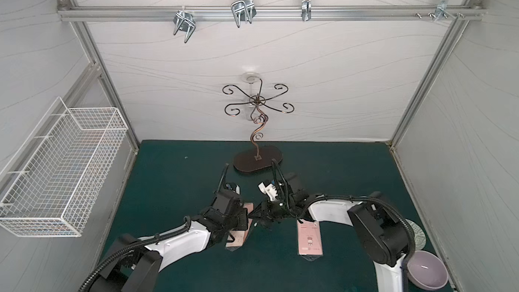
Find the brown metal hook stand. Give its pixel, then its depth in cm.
(254, 160), 115.9 cm
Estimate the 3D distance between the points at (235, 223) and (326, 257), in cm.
34.0
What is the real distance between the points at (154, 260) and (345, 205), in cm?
41.5
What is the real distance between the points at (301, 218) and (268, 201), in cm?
14.6
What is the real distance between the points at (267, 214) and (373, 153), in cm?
65.4
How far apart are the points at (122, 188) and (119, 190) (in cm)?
1.4
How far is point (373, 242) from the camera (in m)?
0.543
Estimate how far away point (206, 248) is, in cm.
65.5
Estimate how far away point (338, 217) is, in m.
0.644
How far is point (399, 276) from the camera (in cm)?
58.5
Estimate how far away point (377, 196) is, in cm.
58.8
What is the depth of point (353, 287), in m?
0.844
